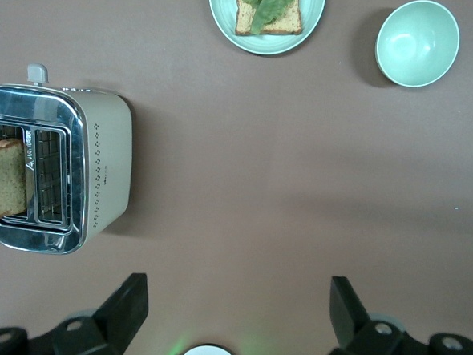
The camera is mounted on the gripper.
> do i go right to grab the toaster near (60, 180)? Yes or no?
No.
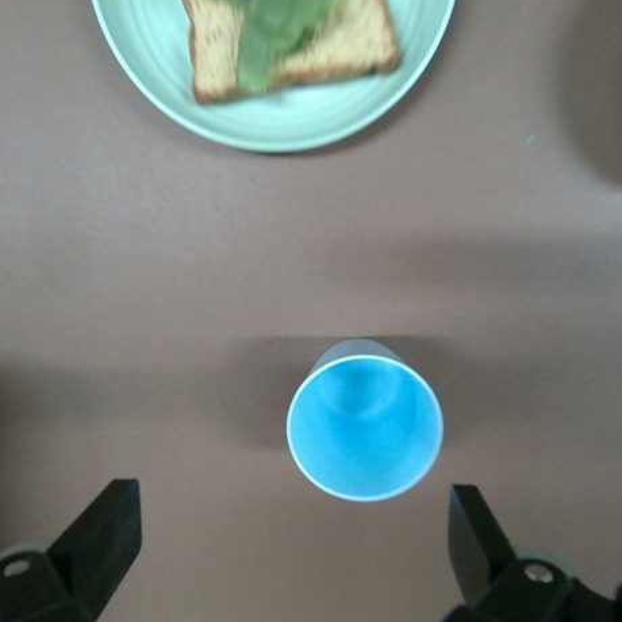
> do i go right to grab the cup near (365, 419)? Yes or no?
Yes.
